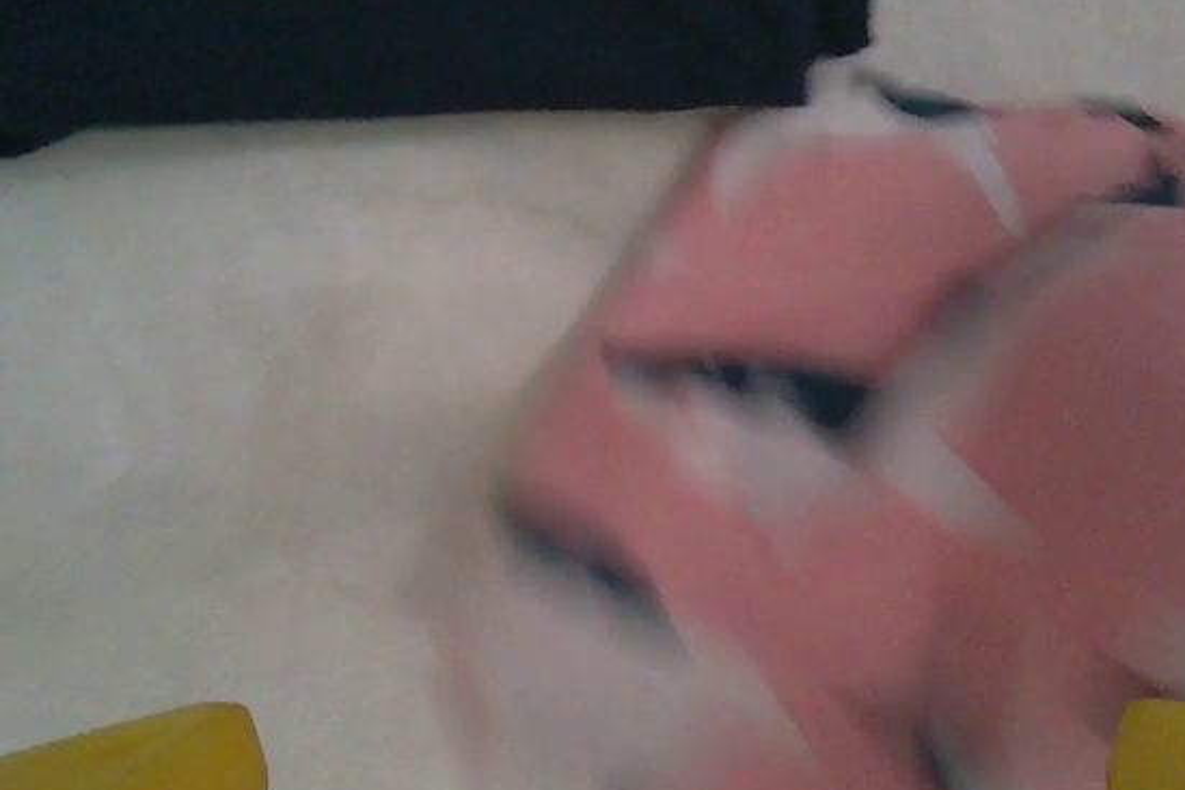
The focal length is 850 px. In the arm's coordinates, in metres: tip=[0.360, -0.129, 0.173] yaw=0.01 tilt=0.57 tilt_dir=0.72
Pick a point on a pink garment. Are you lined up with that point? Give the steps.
Pink garment: pixel (722, 456)
Spot straight below the gripper: (434, 512)
Error right in the image ≈ 0.076 m
Error up in the image ≈ 0.013 m
Image right, in the arm's axes = (cos(yaw), sin(yaw)) = (cos(0.01), sin(0.01)) = (1.000, 0.010)
Image up, in the arm's axes = (-sin(yaw), cos(yaw)) = (-0.010, 1.000)
Move = error right × image right + error up × image up = 0.076 × (1.000, 0.010) + 0.013 × (-0.010, 1.000) = (0.076, 0.014) m
New position = tip + move = (0.360, -0.129) + (0.076, 0.014) = (0.436, -0.115) m
Length of the move = √(0.076² + 0.014²) = 0.077 m
Lined up (within 0.02 m)? 0.077 ≥ 0.02, so no
